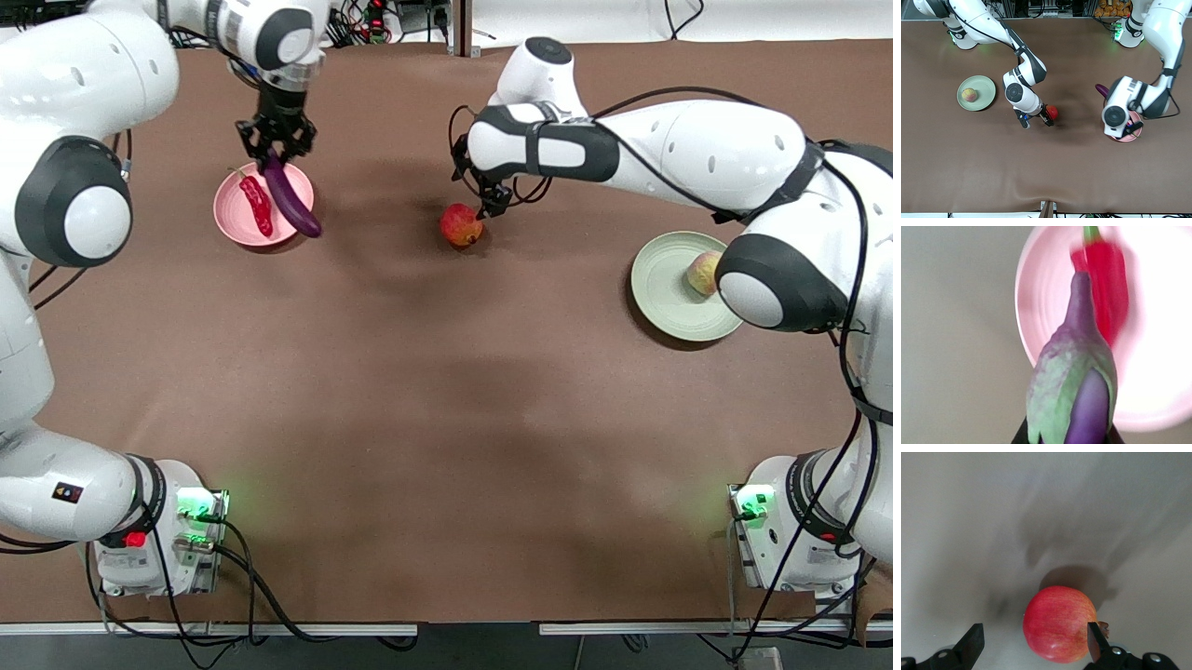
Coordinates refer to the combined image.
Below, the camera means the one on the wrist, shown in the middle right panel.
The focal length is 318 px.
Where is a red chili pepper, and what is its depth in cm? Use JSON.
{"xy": [1105, 277], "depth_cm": 25.8}
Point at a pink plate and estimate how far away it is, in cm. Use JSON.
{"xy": [1185, 322], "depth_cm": 25.2}
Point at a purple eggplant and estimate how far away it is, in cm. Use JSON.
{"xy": [1070, 430], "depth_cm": 11.9}
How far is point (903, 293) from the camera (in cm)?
43.2
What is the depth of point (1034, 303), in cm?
30.6
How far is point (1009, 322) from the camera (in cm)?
35.1
